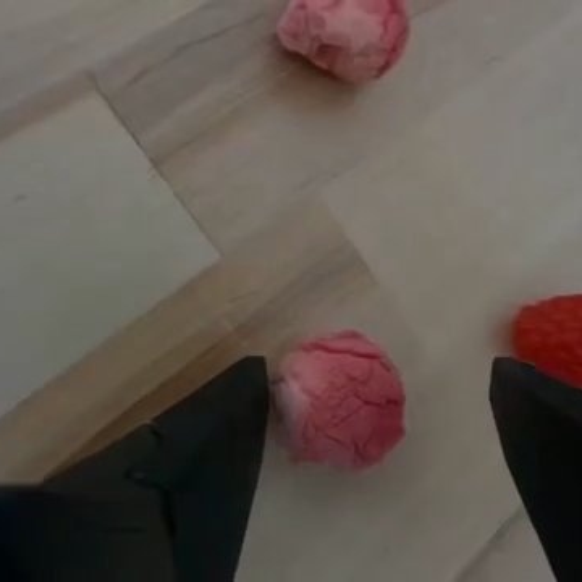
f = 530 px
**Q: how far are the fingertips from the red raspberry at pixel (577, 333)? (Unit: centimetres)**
5.0 cm

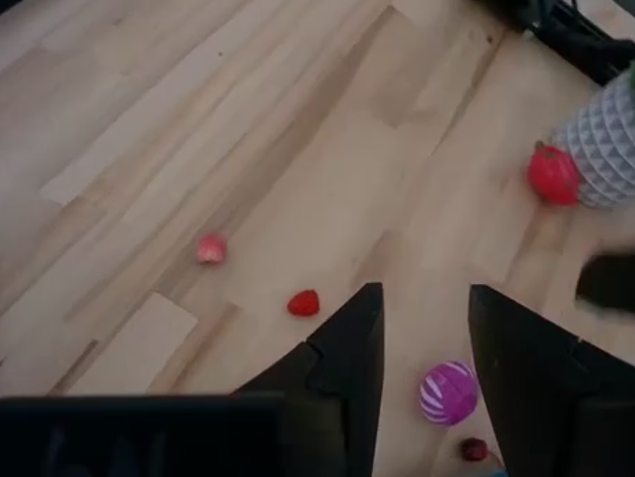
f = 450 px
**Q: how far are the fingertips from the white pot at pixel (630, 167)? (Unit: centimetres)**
43.9 cm

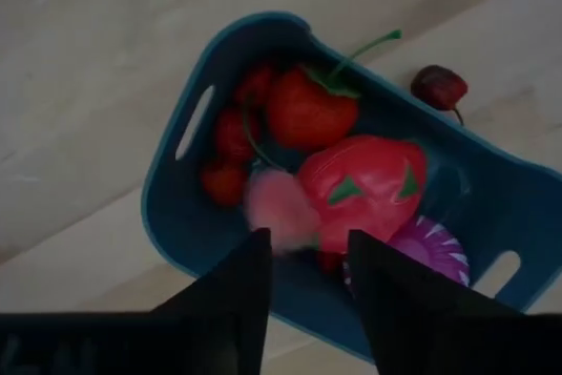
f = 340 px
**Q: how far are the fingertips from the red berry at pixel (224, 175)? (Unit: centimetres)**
7.2 cm

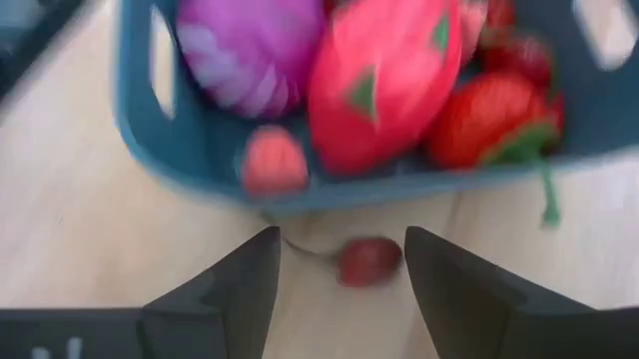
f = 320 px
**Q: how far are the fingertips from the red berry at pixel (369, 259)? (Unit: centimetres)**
1.1 cm

